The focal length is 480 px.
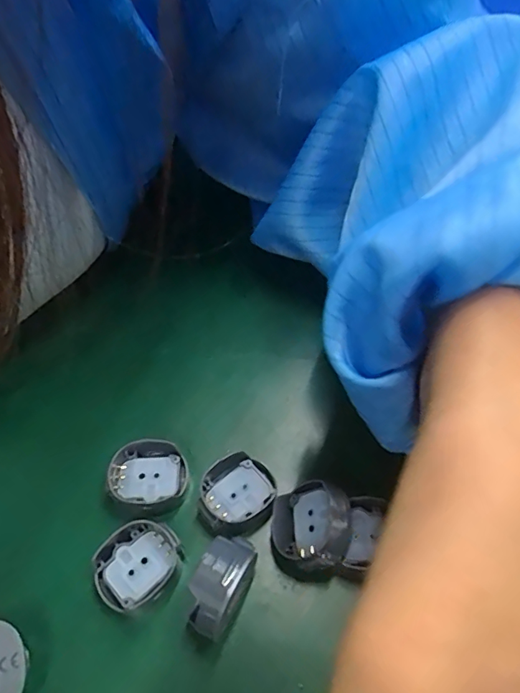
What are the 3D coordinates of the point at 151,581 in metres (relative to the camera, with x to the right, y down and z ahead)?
(-0.036, 0.078, 0.156)

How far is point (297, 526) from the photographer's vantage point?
6.42 inches

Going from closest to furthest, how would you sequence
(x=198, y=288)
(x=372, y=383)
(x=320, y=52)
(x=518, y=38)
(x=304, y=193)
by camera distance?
(x=372, y=383)
(x=518, y=38)
(x=320, y=52)
(x=304, y=193)
(x=198, y=288)

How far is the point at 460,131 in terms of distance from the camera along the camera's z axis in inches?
6.52

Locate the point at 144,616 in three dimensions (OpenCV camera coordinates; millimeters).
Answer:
(-39, 92, 158)

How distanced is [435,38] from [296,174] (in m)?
0.067

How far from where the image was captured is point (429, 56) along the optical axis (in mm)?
165

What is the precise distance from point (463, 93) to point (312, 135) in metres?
0.056

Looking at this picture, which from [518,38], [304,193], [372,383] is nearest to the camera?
[372,383]

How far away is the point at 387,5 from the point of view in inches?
6.72

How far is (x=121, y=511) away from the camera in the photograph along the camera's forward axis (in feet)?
0.574

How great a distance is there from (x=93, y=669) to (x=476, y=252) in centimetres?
16.5

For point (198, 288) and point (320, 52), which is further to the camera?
point (198, 288)

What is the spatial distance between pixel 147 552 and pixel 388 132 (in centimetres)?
16.7

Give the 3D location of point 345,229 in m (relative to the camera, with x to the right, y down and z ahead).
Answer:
(0.032, -0.043, 0.177)

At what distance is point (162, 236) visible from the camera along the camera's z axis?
0.787 feet

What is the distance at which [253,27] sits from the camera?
17.6 cm

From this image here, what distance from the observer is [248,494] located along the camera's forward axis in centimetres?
17.3

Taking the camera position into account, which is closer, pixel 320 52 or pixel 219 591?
pixel 219 591

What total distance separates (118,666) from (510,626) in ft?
0.438

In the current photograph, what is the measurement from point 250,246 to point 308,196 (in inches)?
1.84

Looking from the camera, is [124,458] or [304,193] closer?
[124,458]

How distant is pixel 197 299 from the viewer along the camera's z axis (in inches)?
9.24
